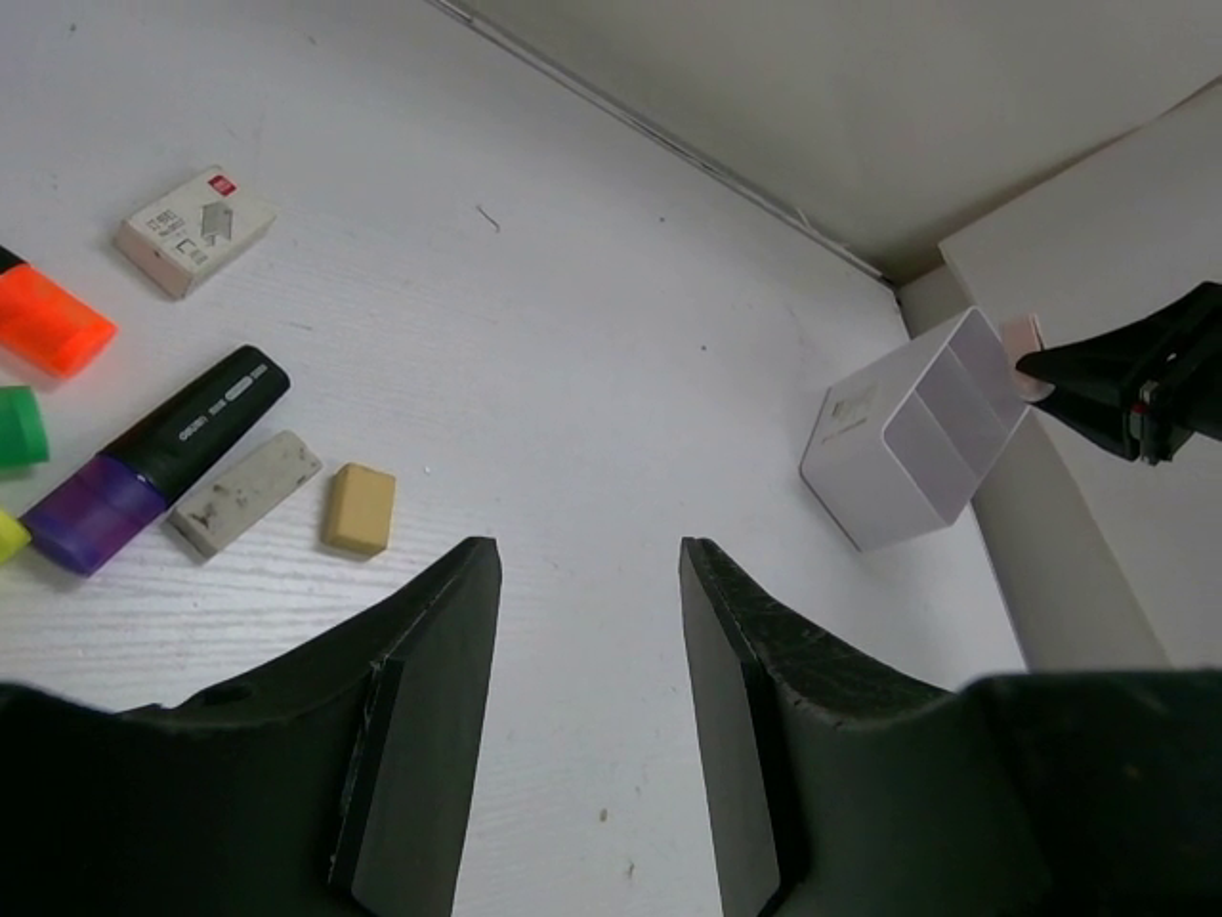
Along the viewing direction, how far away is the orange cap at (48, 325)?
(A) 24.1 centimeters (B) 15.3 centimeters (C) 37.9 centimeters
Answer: A
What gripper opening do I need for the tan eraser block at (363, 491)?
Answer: 2.5 centimeters
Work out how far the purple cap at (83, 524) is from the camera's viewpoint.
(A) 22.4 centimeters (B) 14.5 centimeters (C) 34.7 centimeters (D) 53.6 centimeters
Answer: A
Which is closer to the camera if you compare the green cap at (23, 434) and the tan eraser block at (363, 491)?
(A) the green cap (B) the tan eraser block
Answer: A
